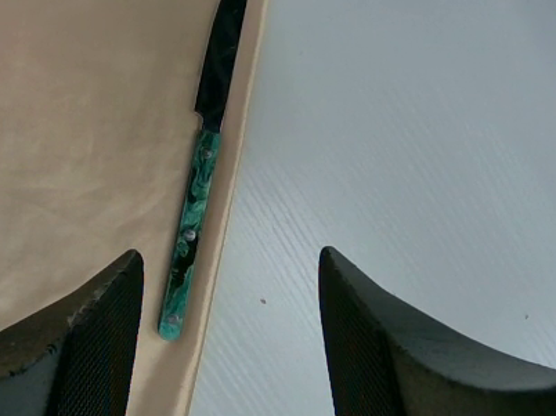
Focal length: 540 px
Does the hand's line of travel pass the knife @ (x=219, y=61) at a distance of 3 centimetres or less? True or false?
False
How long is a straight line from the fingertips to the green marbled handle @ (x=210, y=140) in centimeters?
15.8 centimetres
